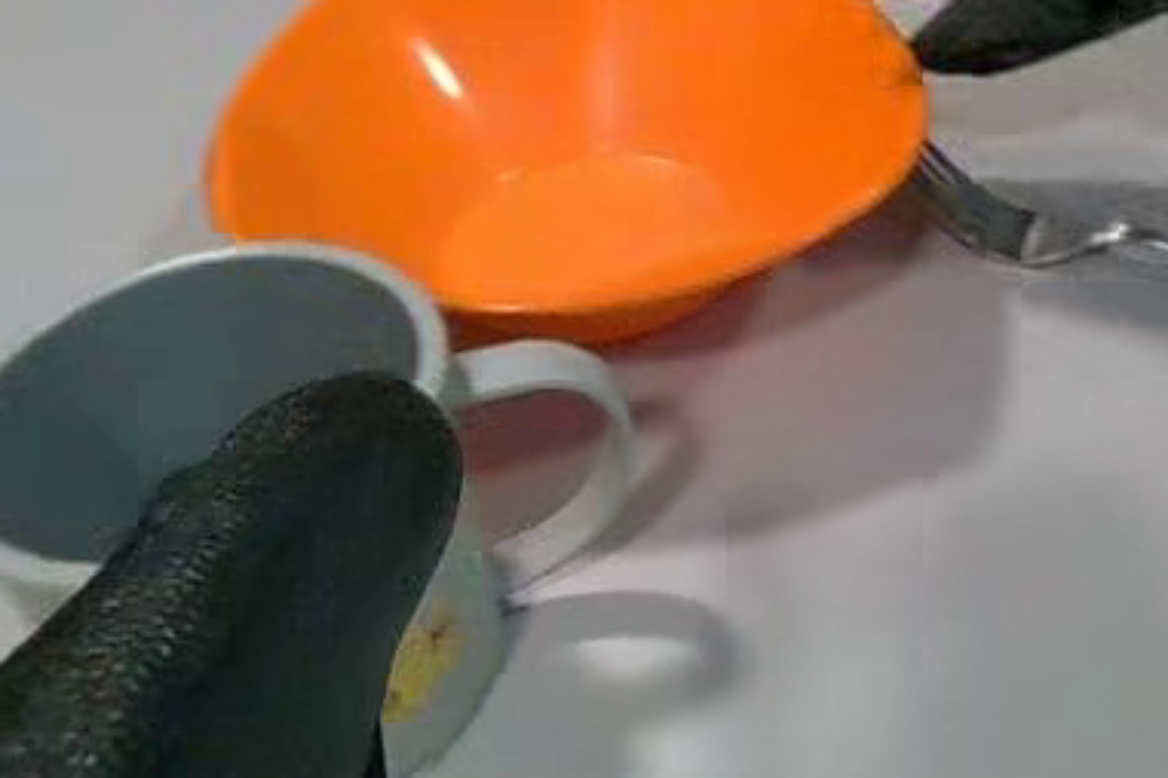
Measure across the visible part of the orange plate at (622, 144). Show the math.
Actual size ≈ 17.7 cm
Opposite edges: (210, 173), (923, 123)
Size in pixels = √((923 − 210)² + (173 − 123)²) = 715 px
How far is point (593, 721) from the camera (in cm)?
24.6
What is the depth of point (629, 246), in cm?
35.8
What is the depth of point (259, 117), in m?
0.333
